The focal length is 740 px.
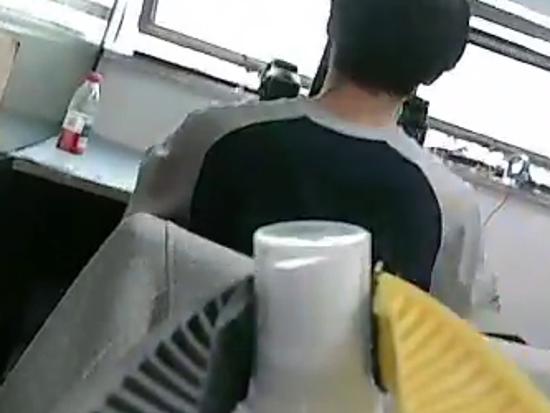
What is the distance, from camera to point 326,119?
82.1cm

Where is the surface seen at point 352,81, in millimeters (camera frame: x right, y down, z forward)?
(88, -141, 833)

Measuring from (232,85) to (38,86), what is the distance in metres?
0.777

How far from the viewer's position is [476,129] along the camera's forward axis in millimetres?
2141

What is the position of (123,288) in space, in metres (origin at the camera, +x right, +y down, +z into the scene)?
(-0.116, 0.062, 0.595)

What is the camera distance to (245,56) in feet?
7.057

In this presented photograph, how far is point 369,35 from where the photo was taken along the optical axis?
796 millimetres

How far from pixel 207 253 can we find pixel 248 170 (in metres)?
0.223

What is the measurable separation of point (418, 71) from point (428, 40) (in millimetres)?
38

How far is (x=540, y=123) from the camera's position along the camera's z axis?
2141 millimetres

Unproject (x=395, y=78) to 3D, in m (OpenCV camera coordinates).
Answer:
(0.134, -0.142, 0.815)

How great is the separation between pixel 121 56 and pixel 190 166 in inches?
56.65

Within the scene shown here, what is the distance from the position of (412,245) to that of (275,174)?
173mm

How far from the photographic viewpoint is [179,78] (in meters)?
2.168

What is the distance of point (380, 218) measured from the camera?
2.668 feet

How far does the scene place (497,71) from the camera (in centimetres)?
211.3

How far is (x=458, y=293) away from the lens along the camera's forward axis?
0.863 m
